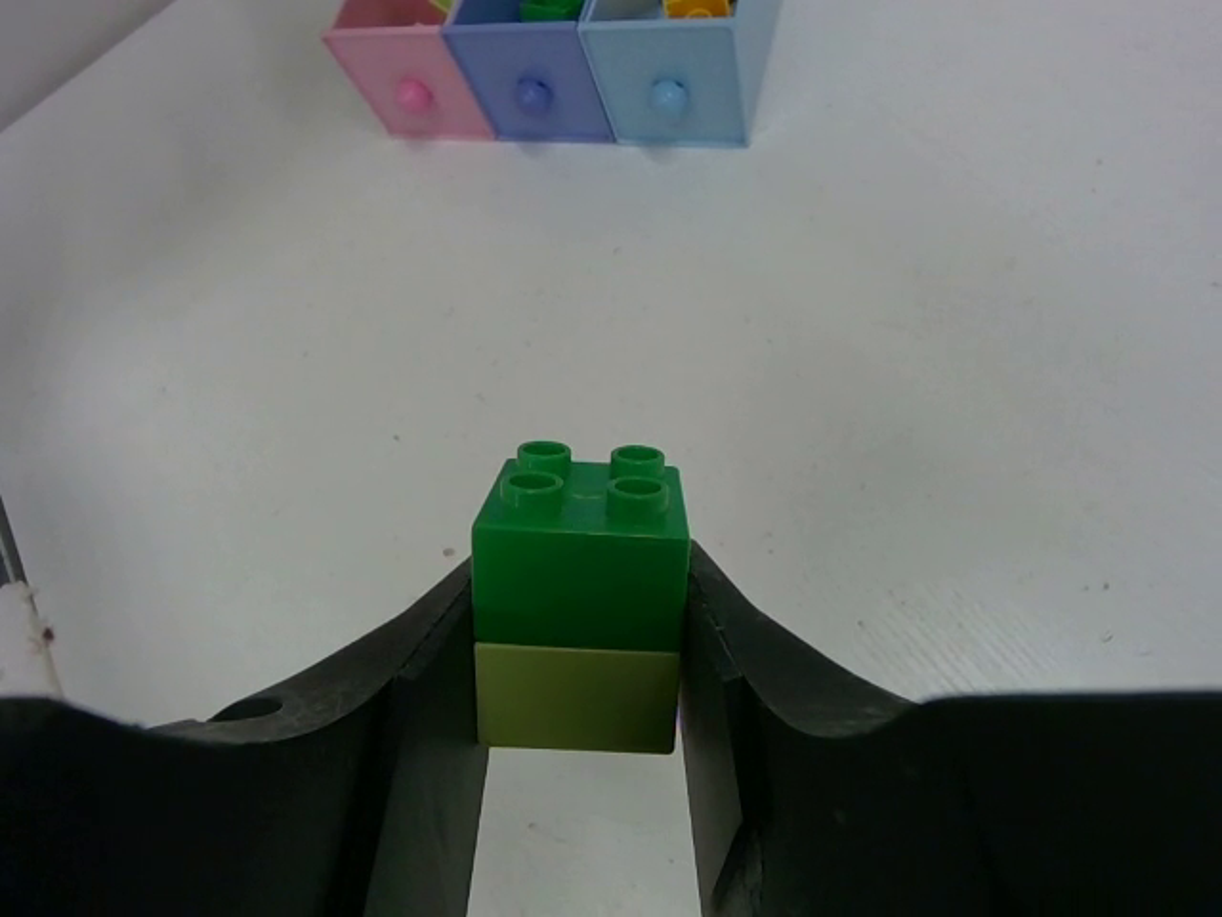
I'd like to know the distance between the table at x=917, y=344 and the lime base brick at x=577, y=698. Measure in centimeters. Tell me briefly.
Roughly 26.9 cm.
The dark green brick at x=583, y=554 or the table: which one is nearer the camera? Tell me briefly.
That's the dark green brick.
is the dark green brick at x=583, y=554 thinner than 1.8 cm across
No.
